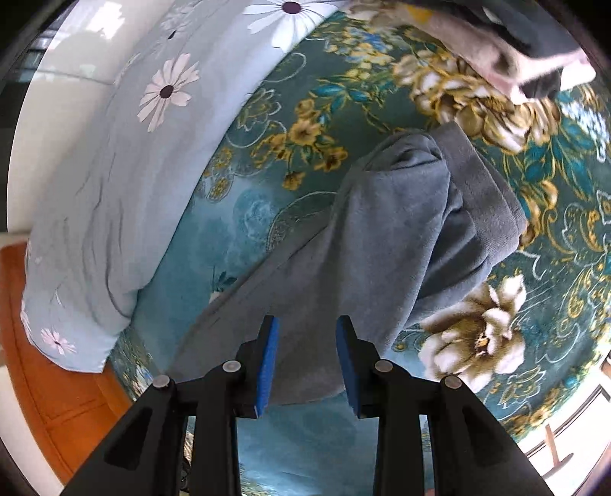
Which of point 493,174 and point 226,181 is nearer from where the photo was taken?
point 493,174

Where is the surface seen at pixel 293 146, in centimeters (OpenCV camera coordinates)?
(-1.4, -14.9, 28.2)

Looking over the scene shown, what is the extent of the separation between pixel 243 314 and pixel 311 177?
195 millimetres

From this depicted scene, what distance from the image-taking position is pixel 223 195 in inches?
13.32

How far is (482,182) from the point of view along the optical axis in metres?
0.164

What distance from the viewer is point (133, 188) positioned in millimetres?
372

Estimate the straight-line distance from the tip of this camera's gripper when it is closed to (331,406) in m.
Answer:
0.251

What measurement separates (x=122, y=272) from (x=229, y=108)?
40.9 cm

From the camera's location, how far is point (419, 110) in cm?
20.9

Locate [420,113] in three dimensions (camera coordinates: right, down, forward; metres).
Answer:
(0.135, -0.171, 0.210)

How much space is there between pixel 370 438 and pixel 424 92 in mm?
485

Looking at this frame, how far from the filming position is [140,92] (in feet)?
1.191

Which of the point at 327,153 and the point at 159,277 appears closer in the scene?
the point at 327,153

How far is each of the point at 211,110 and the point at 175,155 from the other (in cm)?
9.9

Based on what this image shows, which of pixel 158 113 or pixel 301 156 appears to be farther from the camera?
pixel 158 113

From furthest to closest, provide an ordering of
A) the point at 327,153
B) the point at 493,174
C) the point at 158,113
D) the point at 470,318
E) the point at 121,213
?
the point at 121,213 > the point at 158,113 > the point at 327,153 > the point at 470,318 > the point at 493,174

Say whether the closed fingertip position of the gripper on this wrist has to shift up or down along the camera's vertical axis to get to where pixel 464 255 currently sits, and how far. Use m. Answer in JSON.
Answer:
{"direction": "up", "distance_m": 0.041}

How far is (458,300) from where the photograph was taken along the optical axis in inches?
7.49

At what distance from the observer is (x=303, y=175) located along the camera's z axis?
11.07 inches

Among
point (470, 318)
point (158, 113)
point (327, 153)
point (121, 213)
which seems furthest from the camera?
point (121, 213)

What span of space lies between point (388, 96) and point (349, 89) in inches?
2.05

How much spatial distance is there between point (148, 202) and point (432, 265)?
0.456 metres

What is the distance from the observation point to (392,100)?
221 mm

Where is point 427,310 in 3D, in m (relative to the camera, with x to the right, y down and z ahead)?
(0.121, 0.049, 0.204)

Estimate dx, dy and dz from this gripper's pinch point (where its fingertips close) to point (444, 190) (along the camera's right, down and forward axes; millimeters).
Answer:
(123, -99, 46)

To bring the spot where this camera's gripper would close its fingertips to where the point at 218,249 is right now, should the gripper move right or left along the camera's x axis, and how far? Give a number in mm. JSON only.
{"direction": "left", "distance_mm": 137}

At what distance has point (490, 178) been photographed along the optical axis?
159mm
